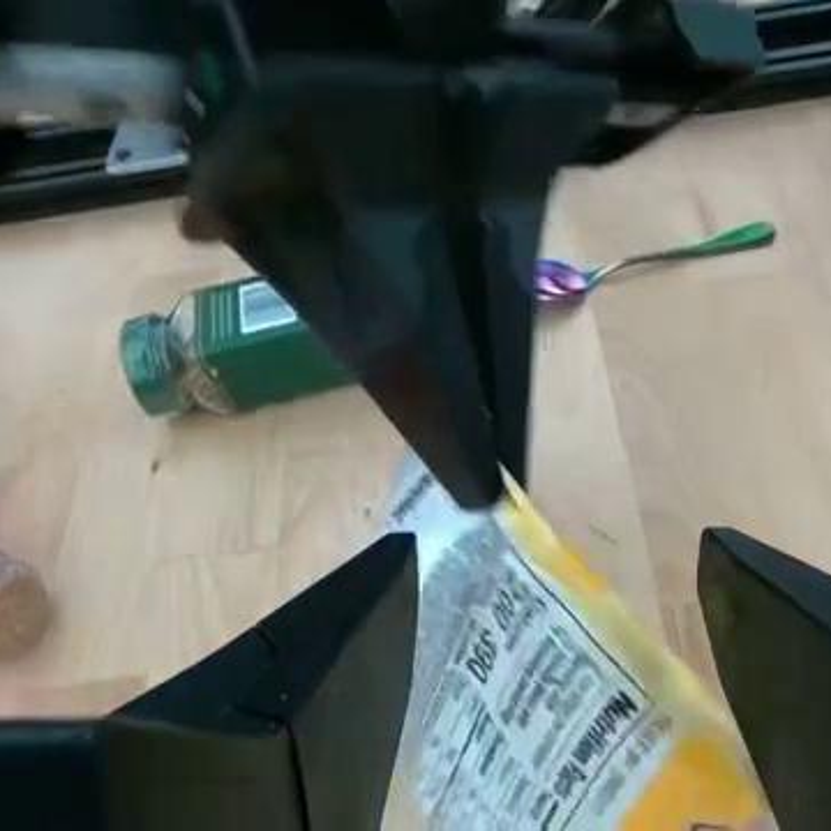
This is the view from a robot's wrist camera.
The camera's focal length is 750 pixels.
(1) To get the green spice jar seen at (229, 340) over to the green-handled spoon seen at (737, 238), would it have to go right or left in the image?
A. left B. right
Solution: B. right
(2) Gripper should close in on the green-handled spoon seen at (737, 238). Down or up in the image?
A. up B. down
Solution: A. up
